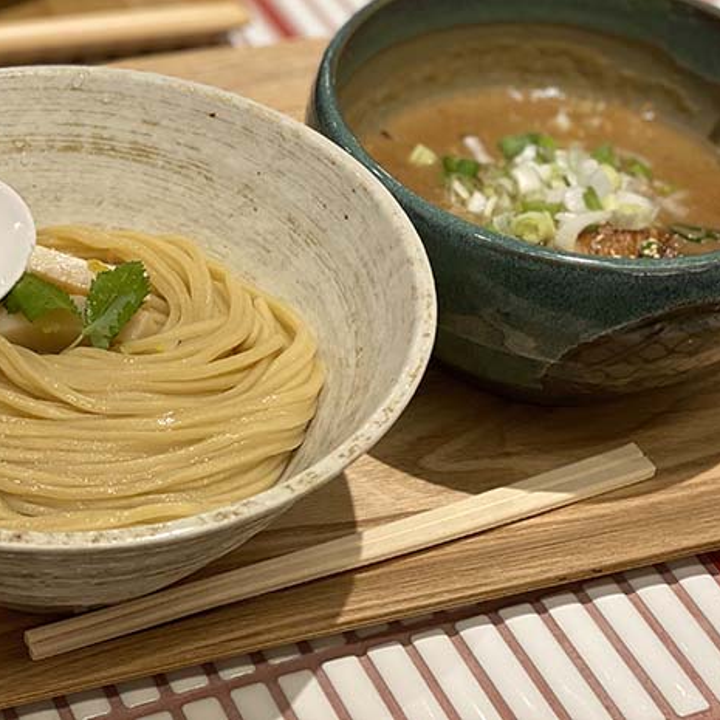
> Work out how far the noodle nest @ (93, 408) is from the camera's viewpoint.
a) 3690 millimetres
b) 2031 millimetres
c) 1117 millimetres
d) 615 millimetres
d)
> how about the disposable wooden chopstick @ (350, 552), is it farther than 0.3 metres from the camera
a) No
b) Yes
b)
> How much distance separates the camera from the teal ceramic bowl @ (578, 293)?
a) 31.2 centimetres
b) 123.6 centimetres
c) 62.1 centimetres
c)
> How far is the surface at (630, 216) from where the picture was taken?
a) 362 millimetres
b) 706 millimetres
b)
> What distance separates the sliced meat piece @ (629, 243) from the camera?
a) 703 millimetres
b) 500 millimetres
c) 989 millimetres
a)
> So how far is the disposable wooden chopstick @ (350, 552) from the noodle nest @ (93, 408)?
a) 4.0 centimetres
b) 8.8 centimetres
b)
